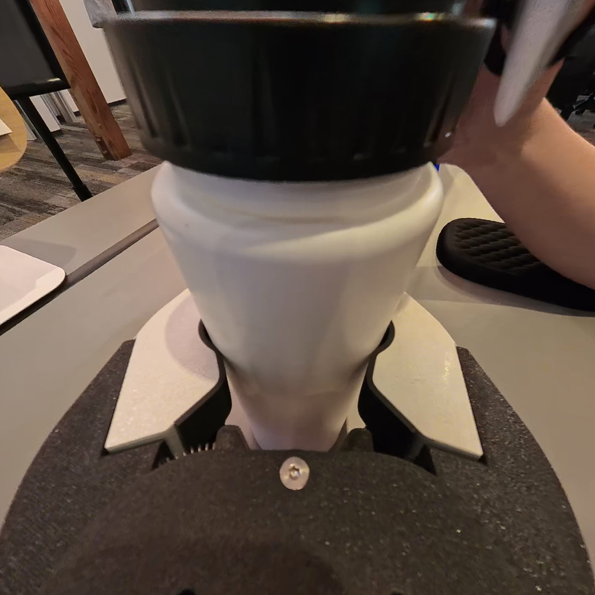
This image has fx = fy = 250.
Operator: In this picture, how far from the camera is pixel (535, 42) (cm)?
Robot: 7.5 cm
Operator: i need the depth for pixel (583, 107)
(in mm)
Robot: 3146 mm
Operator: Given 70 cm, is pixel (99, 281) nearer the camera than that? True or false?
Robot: True
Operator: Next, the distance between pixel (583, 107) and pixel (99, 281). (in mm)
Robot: 5339 mm
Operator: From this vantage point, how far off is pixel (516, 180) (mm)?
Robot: 190 mm
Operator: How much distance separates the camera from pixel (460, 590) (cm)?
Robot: 3.7 cm
